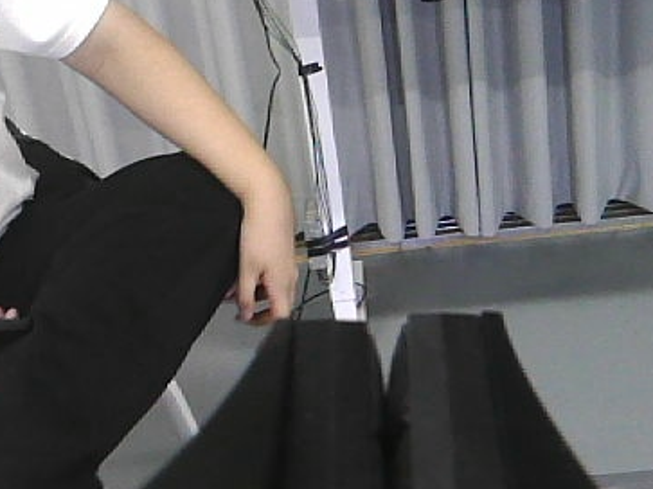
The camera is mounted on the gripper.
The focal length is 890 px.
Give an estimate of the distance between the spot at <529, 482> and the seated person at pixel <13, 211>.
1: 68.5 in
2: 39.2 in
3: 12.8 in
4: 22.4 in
2
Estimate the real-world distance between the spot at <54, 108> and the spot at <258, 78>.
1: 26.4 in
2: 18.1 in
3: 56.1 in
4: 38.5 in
2
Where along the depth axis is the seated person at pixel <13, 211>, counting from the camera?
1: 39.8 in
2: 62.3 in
1
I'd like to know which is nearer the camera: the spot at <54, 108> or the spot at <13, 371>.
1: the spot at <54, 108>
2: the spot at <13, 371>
2
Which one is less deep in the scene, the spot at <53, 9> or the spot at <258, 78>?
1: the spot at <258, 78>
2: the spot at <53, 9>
2
